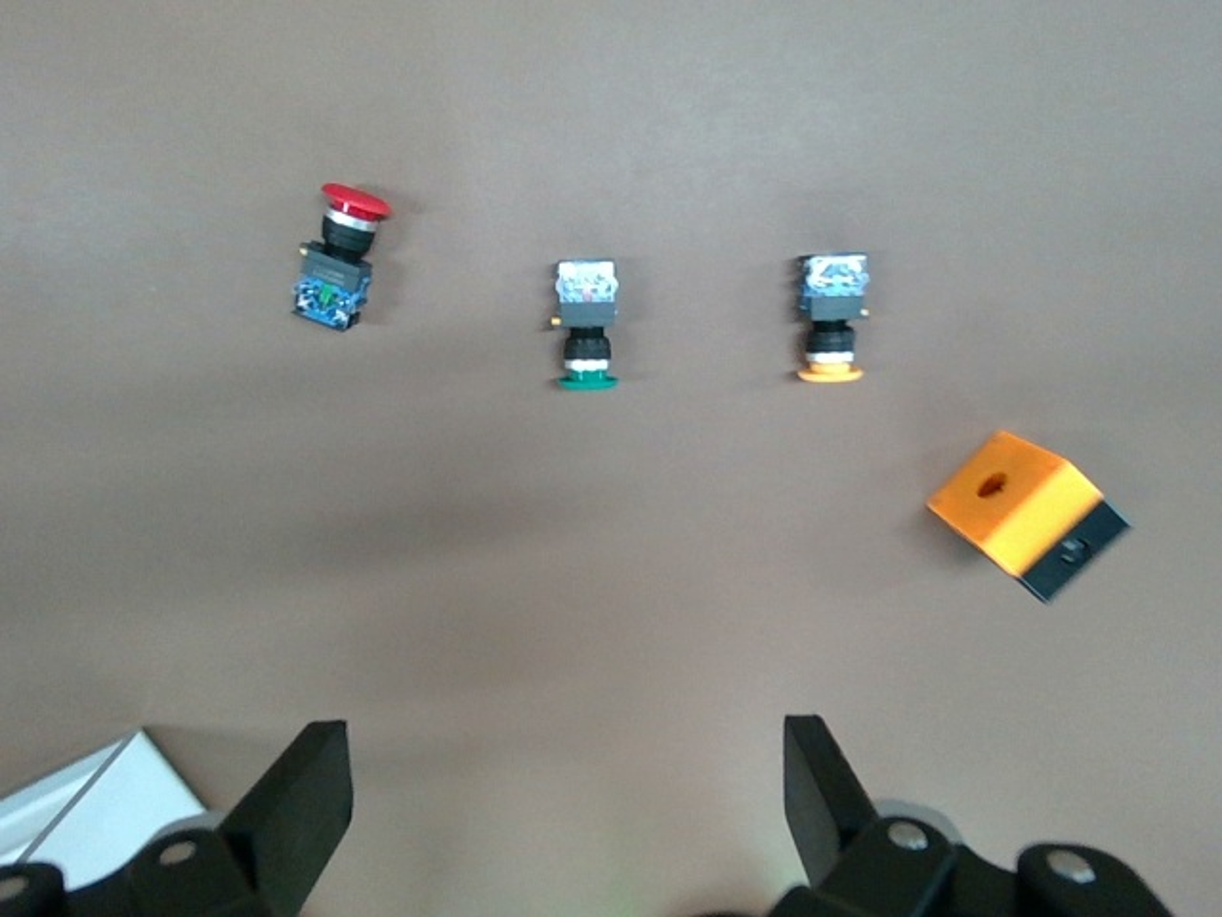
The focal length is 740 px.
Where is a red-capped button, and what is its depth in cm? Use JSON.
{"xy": [354, 201], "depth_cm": 40.6}
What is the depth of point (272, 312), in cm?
45.3
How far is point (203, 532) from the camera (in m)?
0.494
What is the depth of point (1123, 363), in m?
0.487
